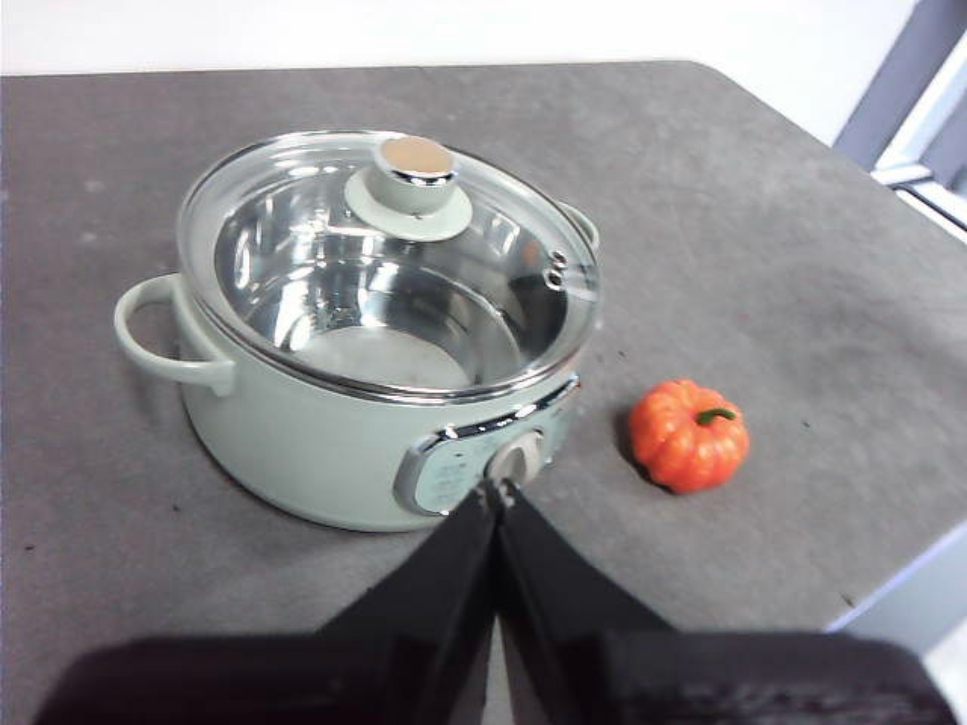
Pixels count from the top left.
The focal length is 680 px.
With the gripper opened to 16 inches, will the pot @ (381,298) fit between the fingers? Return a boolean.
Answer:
True
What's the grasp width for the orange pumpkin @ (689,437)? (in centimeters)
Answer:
I'd estimate 8.0 centimeters.
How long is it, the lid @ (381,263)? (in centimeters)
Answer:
Roughly 23.3 centimeters.
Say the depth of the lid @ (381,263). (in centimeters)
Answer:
Roughly 49.8 centimeters.
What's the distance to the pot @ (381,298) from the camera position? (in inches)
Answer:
Depth: 20.4 inches.
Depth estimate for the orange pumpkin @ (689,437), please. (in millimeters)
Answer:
471 millimeters from the camera.
